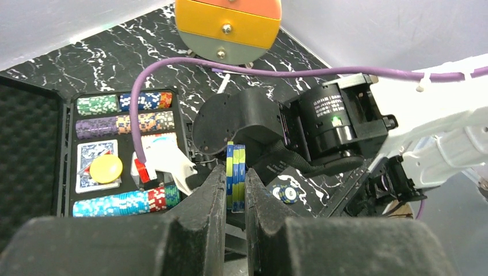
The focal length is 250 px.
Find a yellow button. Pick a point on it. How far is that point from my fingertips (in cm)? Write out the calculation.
Where the fingertips would meet: pixel (235, 170), depth ≈ 14.9 cm
Yellow button: pixel (106, 167), depth ≈ 41.5 cm
Ahead = object depth - fingertip depth = 41.5 - 14.9 = 26.6 cm
Right of the fingertips ≈ -22.1 cm
Down from the fingertips ≈ 2.7 cm
Distance = √(ahead² + right² + down²) = √(26.6² + (-22.1)² + 2.7²) = 34.7 cm
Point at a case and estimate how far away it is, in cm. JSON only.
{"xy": [39, 115], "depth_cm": 44.8}
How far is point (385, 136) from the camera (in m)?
0.205
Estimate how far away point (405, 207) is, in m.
0.574
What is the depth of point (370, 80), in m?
0.225
